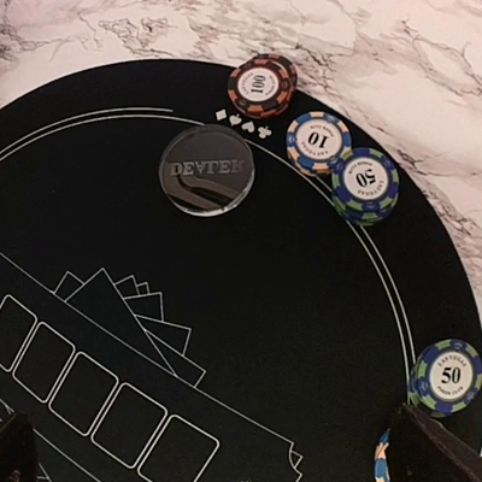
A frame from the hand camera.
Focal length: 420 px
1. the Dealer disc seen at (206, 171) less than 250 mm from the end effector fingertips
yes
